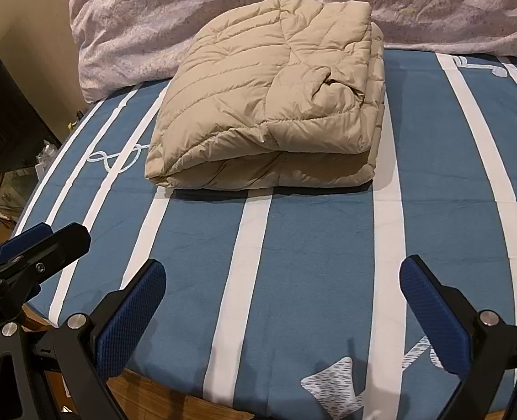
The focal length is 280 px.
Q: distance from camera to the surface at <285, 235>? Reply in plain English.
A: About 26.6 centimeters.
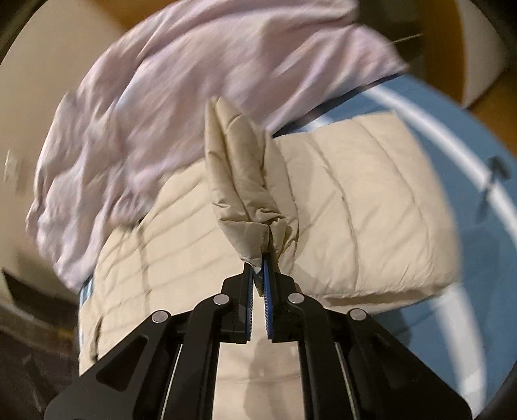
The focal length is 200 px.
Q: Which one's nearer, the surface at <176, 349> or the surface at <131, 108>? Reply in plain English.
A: The surface at <176, 349> is closer to the camera.
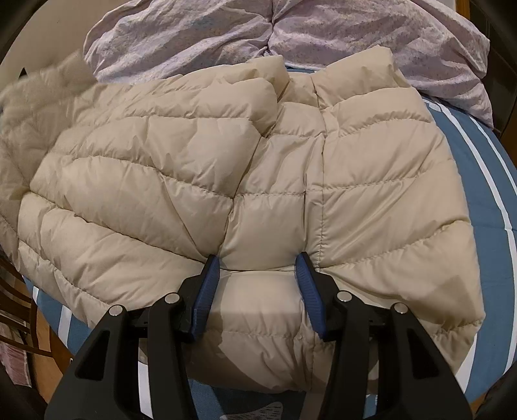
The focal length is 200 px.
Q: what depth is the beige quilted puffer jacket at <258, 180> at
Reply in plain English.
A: It's roughly 12.1 centimeters from the lens.
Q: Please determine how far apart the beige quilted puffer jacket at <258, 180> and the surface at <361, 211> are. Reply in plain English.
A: Close to 6.4 centimeters.
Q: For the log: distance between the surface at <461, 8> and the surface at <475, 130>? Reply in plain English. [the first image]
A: They're about 23.7 centimeters apart.
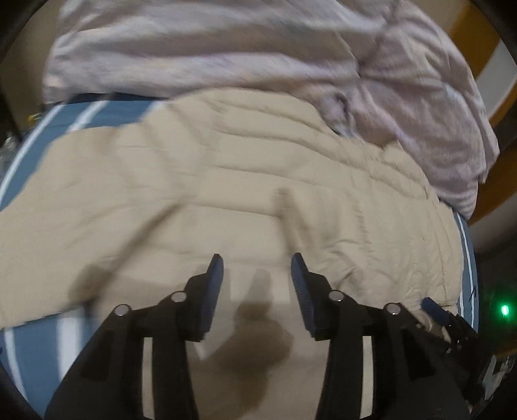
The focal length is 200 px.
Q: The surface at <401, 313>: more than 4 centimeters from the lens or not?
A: Yes
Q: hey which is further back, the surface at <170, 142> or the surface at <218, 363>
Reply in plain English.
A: The surface at <170, 142> lies farther out.
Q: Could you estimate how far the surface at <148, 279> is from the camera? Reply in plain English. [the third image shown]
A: 9.1 centimeters from the camera.
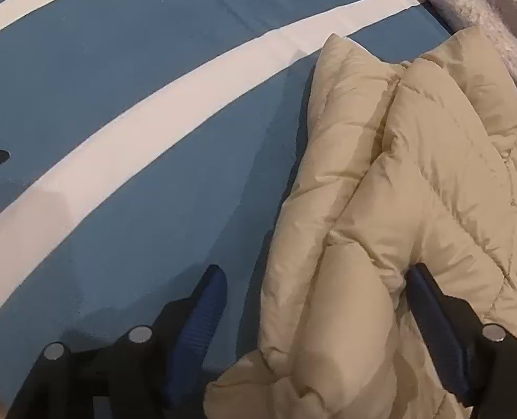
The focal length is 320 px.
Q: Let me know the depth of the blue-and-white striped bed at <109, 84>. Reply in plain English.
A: The depth is 13.9 centimeters.
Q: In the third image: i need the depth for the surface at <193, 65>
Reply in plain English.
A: Its depth is about 33.8 centimeters.
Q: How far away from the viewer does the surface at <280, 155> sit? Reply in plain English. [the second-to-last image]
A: Its depth is about 20.5 centimeters.
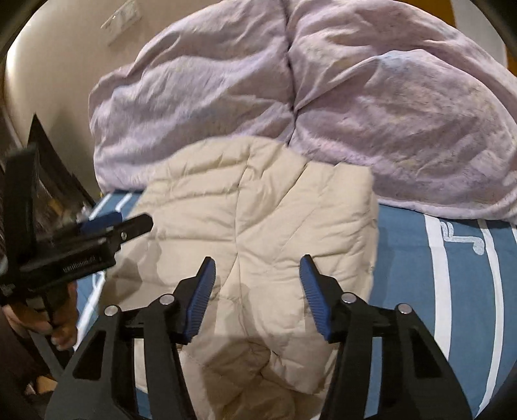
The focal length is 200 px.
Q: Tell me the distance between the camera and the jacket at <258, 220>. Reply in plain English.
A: 16.5 centimeters.
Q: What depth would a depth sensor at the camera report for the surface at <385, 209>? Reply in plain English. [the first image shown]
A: It's roughly 24.7 centimeters from the lens.
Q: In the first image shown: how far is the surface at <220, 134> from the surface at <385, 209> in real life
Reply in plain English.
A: I'd say 17.0 centimeters.
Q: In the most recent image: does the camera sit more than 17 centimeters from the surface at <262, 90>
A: Yes
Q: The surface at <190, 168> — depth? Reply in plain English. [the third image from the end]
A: I'd say 17.7 centimeters.
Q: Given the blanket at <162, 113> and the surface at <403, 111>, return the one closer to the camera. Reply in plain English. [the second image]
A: The closer one is the surface at <403, 111>.
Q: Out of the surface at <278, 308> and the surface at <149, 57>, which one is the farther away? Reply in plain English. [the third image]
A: the surface at <149, 57>
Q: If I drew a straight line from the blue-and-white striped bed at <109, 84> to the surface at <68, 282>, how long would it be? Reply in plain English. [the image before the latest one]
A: Approximately 9.3 centimeters.
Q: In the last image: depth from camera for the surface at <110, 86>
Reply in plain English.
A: Looks like 32.8 centimeters.
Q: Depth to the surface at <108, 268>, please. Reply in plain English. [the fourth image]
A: Close to 10.5 centimeters.
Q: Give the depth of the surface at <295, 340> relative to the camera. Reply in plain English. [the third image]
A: It's about 8.1 centimeters away.
